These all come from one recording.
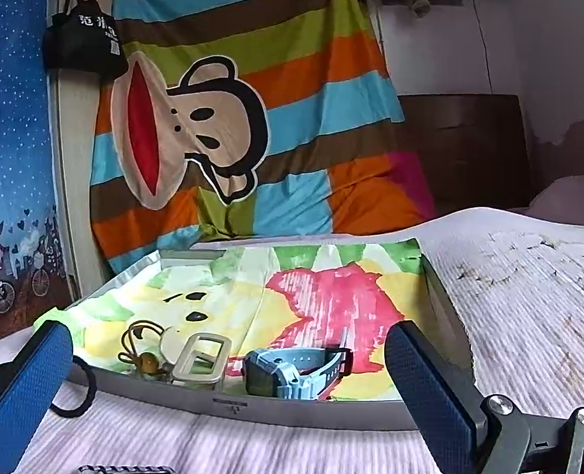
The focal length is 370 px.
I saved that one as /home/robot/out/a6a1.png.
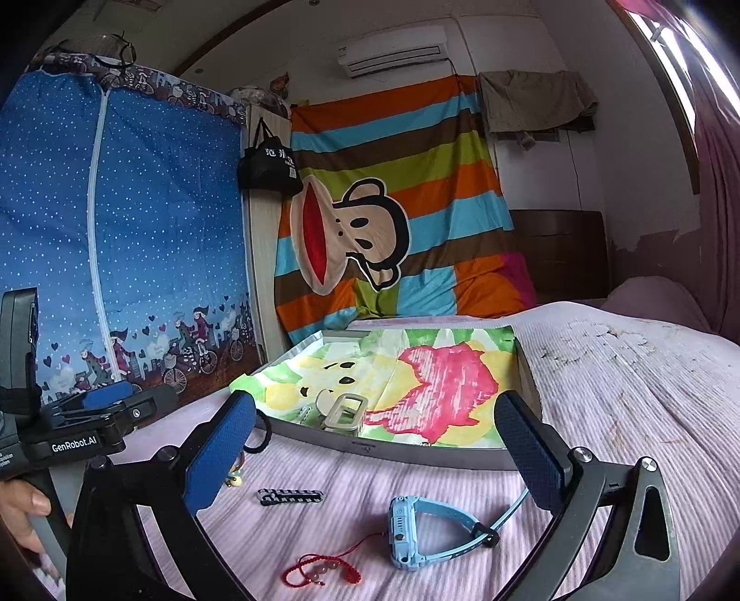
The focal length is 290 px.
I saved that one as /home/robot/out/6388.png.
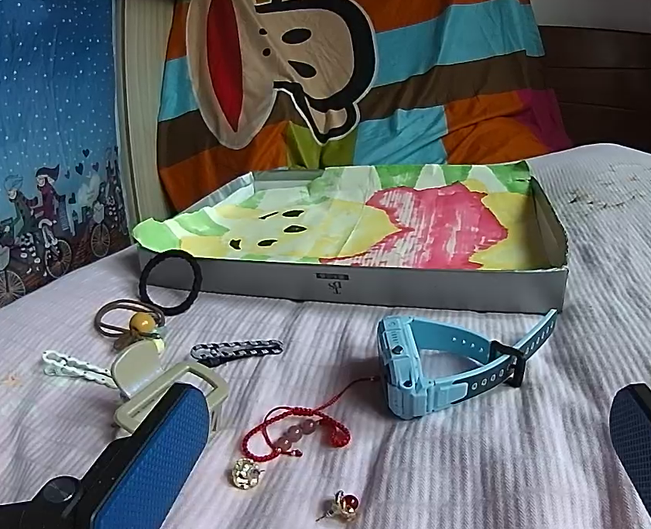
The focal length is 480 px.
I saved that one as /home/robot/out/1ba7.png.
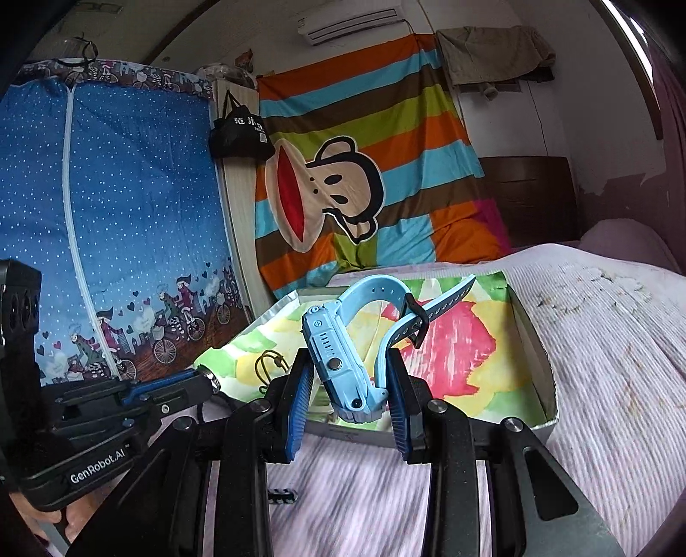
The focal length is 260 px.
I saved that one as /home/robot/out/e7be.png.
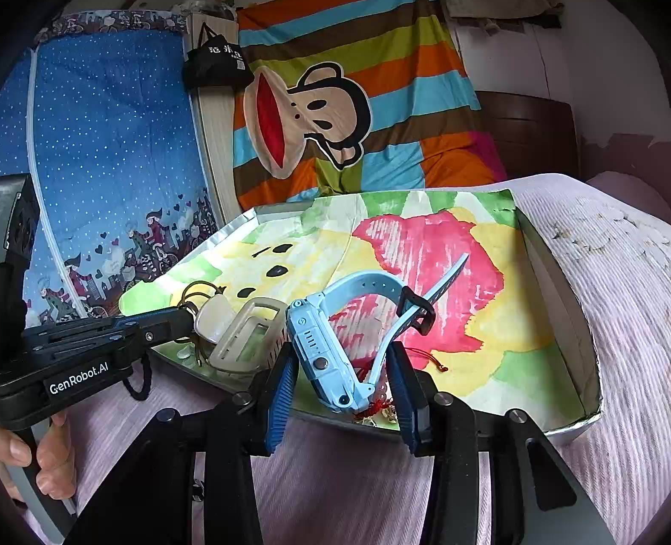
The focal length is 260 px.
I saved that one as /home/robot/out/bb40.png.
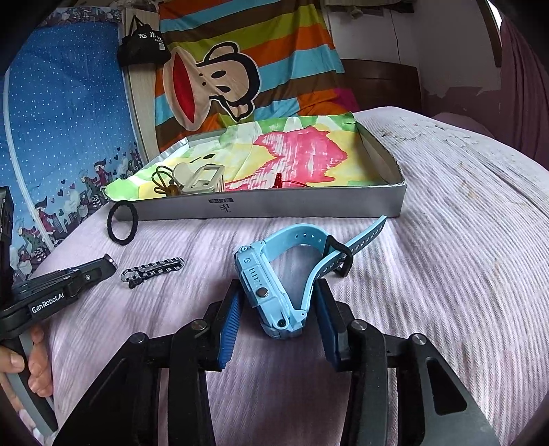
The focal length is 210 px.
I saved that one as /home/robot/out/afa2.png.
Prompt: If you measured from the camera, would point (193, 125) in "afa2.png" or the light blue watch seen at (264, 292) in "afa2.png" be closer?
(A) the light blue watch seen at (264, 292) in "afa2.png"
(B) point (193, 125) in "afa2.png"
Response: A

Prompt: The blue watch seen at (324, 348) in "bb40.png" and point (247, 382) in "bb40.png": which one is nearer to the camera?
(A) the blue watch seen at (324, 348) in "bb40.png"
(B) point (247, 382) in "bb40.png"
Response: A

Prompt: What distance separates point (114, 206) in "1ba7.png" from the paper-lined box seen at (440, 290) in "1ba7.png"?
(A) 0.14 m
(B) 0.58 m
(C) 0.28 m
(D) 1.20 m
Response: D

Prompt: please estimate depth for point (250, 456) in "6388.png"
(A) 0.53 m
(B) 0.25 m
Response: B

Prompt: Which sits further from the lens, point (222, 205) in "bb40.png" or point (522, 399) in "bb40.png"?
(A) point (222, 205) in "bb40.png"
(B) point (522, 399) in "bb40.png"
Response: A

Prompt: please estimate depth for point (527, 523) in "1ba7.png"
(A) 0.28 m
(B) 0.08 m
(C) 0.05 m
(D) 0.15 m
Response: D

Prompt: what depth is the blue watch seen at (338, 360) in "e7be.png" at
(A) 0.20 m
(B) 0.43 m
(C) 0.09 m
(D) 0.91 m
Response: C

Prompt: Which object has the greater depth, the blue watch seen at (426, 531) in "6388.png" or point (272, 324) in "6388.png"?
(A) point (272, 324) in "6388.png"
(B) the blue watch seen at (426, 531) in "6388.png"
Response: A

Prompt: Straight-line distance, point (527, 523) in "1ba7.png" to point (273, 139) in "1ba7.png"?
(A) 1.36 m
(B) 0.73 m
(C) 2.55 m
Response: A

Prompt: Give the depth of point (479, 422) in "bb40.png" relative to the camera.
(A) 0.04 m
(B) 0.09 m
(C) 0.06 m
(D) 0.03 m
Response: C

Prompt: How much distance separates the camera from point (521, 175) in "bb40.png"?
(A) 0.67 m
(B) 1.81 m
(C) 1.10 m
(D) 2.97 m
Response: C

